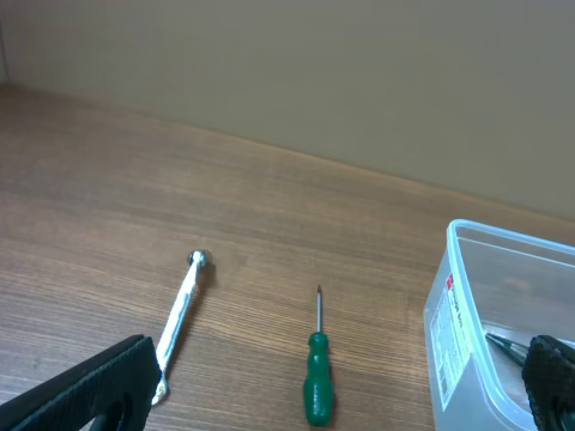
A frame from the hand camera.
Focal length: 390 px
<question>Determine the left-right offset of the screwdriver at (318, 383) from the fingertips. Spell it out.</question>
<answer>Left by two centimetres.</answer>
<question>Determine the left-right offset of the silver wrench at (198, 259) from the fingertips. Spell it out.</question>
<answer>Left by thirteen centimetres.</answer>
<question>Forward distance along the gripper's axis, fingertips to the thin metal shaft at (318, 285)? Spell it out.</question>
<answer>Twenty-three centimetres.</answer>
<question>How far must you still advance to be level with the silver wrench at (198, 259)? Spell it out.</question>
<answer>Twenty-one centimetres.</answer>
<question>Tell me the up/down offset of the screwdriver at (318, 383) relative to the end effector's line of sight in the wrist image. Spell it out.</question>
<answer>Down by fourteen centimetres.</answer>
